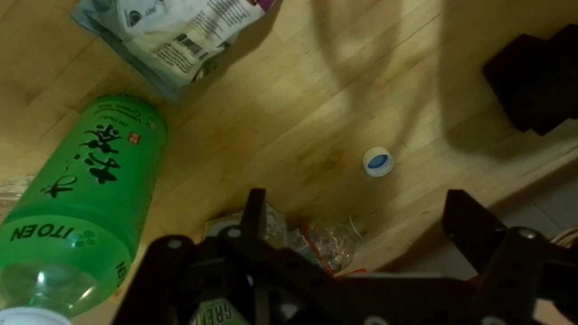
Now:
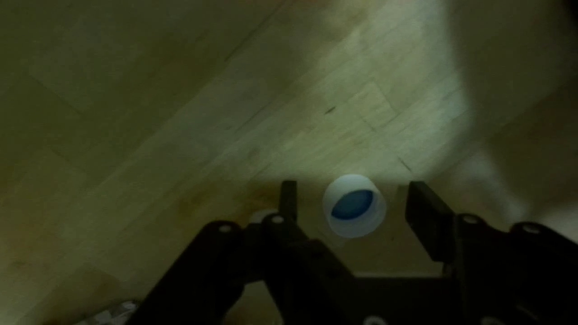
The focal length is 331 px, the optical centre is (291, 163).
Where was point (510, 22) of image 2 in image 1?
[457, 82]
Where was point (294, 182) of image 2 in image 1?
[351, 149]
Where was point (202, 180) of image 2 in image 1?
[310, 146]
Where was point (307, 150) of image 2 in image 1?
[359, 135]
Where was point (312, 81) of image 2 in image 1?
[366, 105]
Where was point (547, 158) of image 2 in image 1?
[476, 143]
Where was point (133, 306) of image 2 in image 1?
[267, 204]
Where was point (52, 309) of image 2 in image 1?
[229, 203]
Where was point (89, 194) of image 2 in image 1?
[262, 150]
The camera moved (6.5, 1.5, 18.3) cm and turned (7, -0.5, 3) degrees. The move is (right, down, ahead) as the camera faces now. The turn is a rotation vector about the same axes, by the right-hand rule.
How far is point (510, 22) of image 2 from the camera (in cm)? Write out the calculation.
Match in image 1: (457, 82)
Lens distortion: small
Corrected for the turn = (457, 82) rotated by (-7, 0.5, -3) degrees = (453, 115)
Parallax in y = 115 − 22 = 93 px
Pixels from centre = 115 − 163 = -48 px
Depth = (focal length × move down − pixels from centre × move ahead) / parallax = (331 × 1.5 − (-48) × 18.3) / 93 = (496.5 − (-878.4)) / 93 = 1374.9 / 93 = 14.8 cm
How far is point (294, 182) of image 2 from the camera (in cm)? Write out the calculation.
Match in image 1: (351, 149)
Lens distortion: small
Corrected for the turn = (351, 149) rotated by (-7, 0.5, -3) degrees = (354, 186)
Parallax in x = 354 − 294 = 60 px
Pixels from centre = 354 − 291 = 63 px
Depth = (focal length × move right − pixels from centre × move ahead) / parallax = (331 × 6.5 − 63 × 18.3) / 60 = (2151.5 − 1152.9) / 60 = 998.6 / 60 = 16.6 cm
